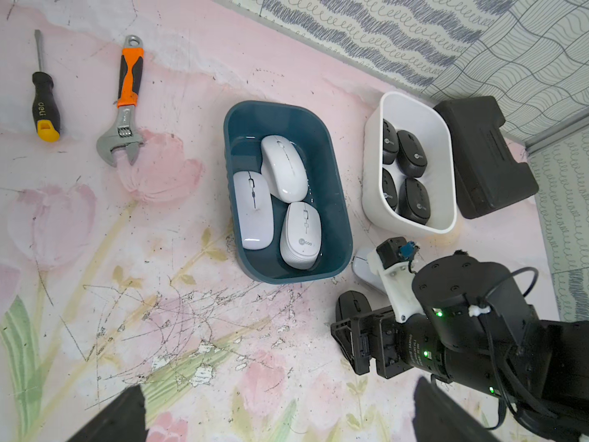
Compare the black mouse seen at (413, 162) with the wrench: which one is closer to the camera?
wrench
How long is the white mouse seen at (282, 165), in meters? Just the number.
0.106
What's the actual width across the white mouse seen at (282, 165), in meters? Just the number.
0.064
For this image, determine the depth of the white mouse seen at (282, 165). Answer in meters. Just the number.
0.425
